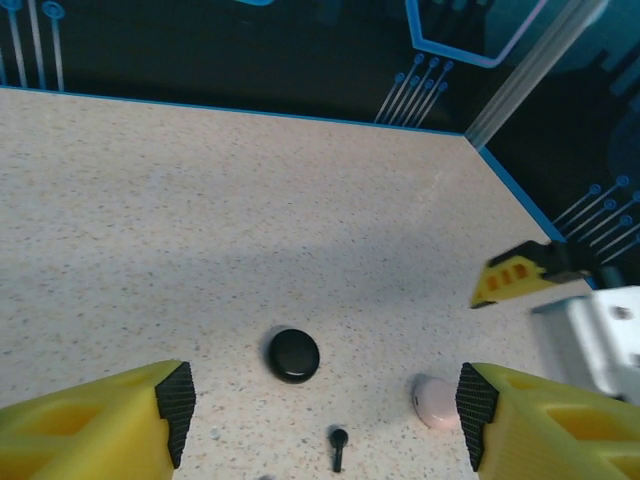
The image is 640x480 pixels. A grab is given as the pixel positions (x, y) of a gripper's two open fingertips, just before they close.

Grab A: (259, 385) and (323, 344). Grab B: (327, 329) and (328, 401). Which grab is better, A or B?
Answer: A

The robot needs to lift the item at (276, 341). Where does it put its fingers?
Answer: [[261, 334], [320, 385]]

